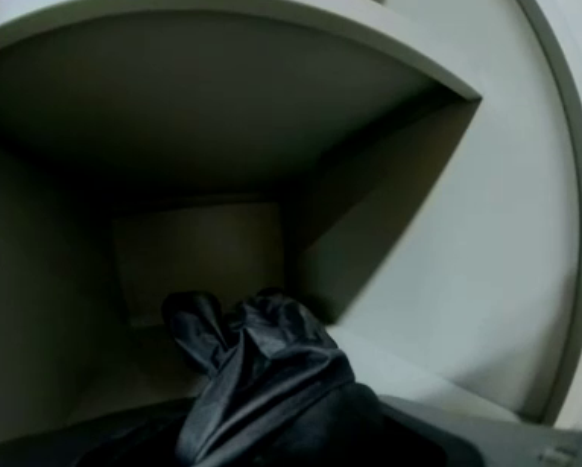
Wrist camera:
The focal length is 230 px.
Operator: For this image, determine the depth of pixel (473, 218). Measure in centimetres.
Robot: ~12.5 cm
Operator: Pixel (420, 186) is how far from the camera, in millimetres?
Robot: ~162 mm
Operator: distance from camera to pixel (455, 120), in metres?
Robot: ~0.130 m
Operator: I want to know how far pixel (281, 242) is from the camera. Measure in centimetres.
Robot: ~41.1 cm
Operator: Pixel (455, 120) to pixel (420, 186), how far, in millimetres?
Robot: ~52 mm
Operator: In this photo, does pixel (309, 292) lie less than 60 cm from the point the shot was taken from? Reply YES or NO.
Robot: YES
